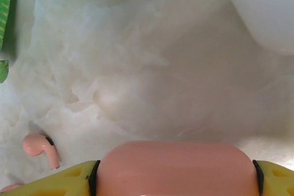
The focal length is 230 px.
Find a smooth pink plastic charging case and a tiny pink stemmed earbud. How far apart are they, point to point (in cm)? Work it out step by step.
Smooth pink plastic charging case: pixel (175, 173), depth: about 7.2 cm
Tiny pink stemmed earbud: pixel (40, 148), depth: about 16.6 cm
Offset in the image plane: about 10.0 cm
Depth offset = 16.6 - 7.2 = 9.4 cm
Total distance = sqrt(offset in the image plane^2 + depth offset^2) = sqrt(10.0^2 + 9.4^2) = 13.7 cm
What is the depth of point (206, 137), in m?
0.119
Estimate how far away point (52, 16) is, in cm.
13.4
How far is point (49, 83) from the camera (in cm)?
15.3
